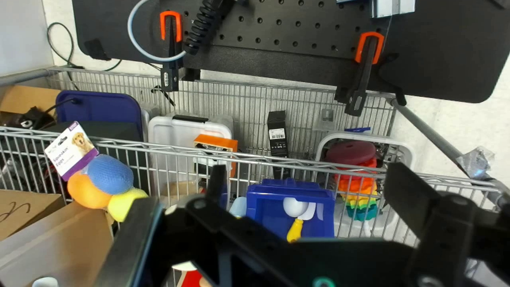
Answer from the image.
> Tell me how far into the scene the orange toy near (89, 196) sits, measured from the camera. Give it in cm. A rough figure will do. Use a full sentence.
The orange toy near (89, 196) lies at roughly 54cm from the camera.
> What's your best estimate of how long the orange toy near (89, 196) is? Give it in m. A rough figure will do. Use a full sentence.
Judging from the image, the orange toy near (89, 196) is about 0.08m long.
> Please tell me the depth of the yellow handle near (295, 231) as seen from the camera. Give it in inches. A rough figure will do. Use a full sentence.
Seen from the camera, the yellow handle near (295, 231) lies at a depth of 21in.
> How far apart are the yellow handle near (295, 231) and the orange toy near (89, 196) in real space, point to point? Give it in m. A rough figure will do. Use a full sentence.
The distance separating the yellow handle near (295, 231) and the orange toy near (89, 196) is roughly 0.38m.
